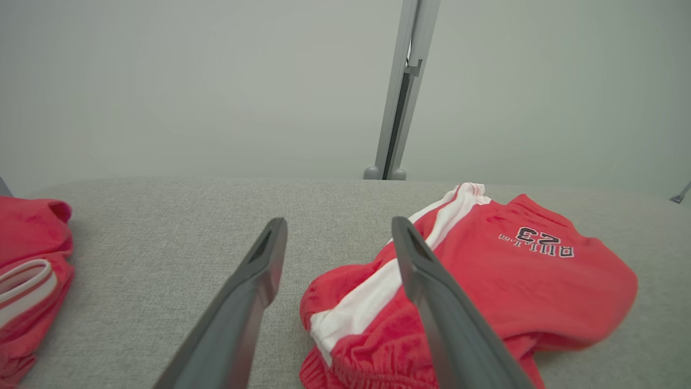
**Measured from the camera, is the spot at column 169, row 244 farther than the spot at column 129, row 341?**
yep

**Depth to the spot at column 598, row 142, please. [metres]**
0.72

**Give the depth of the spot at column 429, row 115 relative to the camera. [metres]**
0.65

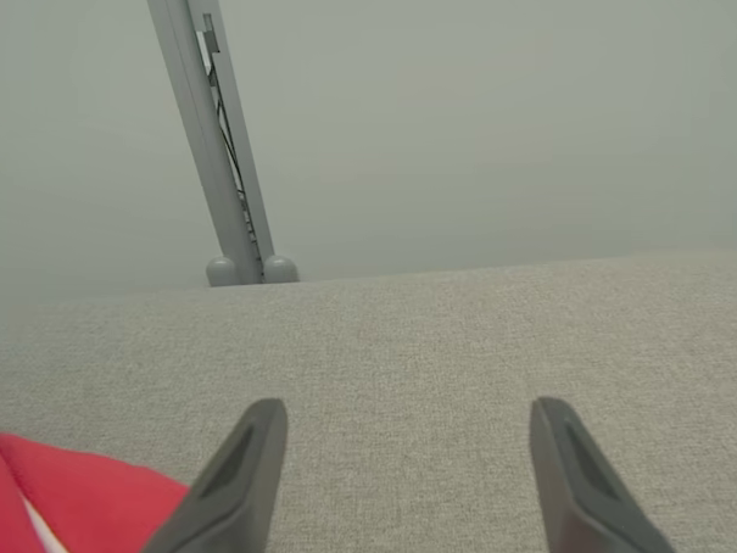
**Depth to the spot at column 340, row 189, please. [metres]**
0.71

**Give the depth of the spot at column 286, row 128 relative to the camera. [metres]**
0.68

